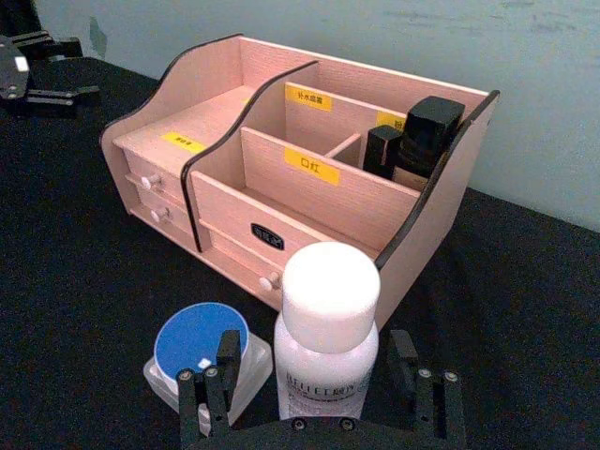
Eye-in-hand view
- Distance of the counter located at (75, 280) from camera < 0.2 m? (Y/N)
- N
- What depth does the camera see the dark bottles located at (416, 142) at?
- 0.236 m
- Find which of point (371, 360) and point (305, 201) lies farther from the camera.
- point (305, 201)
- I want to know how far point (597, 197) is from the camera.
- 0.361 m
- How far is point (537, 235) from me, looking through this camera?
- 0.359 m
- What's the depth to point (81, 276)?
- 0.319 m
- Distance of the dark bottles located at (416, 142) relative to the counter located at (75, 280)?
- 0.297 m
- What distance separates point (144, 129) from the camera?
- 0.350 m
